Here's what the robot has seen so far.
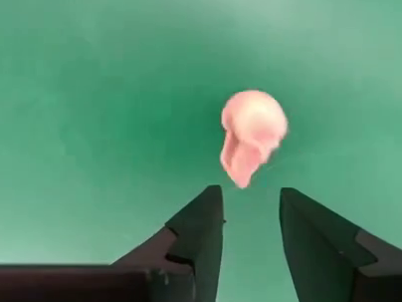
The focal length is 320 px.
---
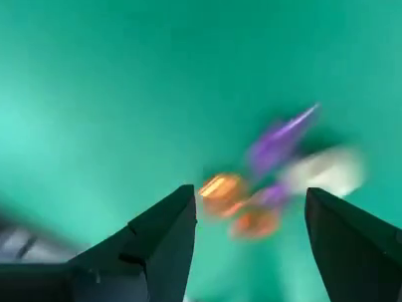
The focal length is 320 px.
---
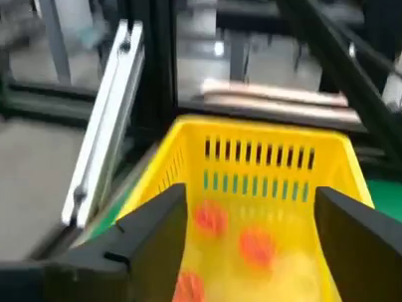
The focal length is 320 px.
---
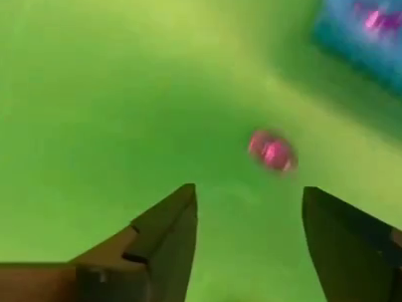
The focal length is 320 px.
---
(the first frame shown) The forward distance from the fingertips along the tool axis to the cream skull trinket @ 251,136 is 0.017 meters.
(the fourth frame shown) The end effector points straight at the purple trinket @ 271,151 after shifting 0.009 meters right and 0.006 meters up.
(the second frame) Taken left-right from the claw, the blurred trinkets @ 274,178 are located 0.016 meters right.
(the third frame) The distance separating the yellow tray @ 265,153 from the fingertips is 0.103 meters.
